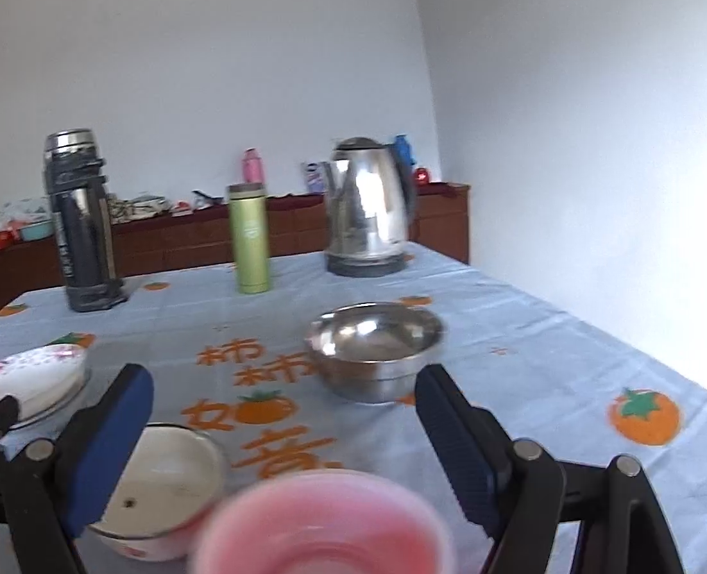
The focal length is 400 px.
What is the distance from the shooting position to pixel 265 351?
44.8 centimetres

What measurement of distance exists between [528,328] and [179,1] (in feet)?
9.651

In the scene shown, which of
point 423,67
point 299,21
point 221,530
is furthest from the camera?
point 423,67

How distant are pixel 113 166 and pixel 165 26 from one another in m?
1.089

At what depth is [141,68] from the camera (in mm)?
2116

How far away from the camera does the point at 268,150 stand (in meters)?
2.540

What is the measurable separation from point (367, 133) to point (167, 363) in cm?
259.0

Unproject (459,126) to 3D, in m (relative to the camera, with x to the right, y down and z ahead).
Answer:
(0.765, -1.084, 2.496)

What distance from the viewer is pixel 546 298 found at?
6.476ft

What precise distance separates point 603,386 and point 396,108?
2.757 m

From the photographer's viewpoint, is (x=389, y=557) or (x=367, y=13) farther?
(x=367, y=13)

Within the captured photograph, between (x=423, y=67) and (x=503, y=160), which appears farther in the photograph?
(x=423, y=67)

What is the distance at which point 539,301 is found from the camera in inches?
21.26

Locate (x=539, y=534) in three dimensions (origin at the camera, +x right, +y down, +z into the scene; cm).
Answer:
(3.8, 4.7, 5.8)

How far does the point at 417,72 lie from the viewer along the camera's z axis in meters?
2.656

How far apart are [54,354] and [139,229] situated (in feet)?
6.692

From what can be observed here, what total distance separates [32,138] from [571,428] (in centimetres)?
325.1

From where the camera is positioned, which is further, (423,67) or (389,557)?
(423,67)

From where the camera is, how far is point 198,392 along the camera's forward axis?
1.197ft

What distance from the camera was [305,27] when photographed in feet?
7.698

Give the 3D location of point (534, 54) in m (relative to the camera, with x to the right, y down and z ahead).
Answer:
(0.994, -1.145, 1.613)

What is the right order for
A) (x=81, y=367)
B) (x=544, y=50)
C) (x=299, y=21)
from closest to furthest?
(x=81, y=367)
(x=544, y=50)
(x=299, y=21)

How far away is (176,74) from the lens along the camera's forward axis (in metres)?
2.206
